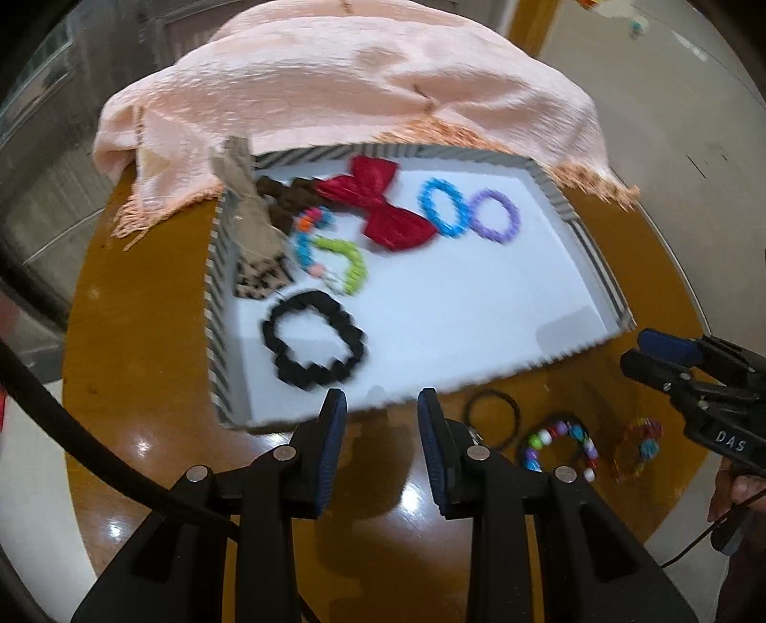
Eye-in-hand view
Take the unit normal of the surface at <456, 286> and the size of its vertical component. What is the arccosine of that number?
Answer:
1°
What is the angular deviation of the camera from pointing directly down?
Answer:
28°
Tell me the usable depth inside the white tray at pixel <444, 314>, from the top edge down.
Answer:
0.034 m
